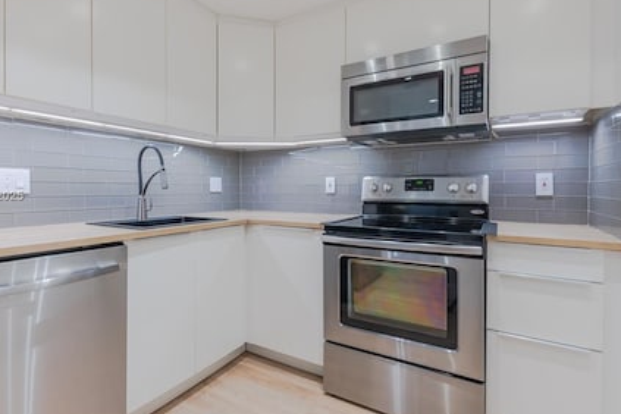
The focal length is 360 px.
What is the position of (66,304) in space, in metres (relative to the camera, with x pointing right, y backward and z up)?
(-0.86, -1.26, -0.34)

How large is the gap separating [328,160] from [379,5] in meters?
1.01

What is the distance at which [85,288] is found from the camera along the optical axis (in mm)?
1317

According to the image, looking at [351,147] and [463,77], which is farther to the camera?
[351,147]

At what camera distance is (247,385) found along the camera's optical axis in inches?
77.3

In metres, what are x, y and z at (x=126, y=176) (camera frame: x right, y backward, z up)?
(-1.09, -2.10, 0.18)

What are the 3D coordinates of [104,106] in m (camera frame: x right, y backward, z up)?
(-0.98, -1.67, 0.48)

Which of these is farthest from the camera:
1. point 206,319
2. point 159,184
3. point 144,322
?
point 159,184

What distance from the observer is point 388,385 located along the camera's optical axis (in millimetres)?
1703

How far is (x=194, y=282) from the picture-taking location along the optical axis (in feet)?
5.96

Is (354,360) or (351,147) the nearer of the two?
(354,360)

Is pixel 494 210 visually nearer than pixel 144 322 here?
No

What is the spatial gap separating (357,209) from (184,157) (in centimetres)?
124

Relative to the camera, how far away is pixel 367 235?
67.5 inches

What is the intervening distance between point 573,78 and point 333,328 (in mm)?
1603

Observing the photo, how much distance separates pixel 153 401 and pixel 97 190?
1.12 meters

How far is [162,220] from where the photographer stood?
217 centimetres

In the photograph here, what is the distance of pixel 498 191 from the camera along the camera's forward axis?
6.61 feet

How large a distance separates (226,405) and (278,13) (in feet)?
7.49

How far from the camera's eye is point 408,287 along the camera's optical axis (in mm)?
1663

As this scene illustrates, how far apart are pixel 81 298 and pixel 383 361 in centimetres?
131

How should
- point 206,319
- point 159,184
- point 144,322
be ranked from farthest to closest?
point 159,184 > point 206,319 > point 144,322

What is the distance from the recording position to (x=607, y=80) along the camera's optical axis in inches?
59.4
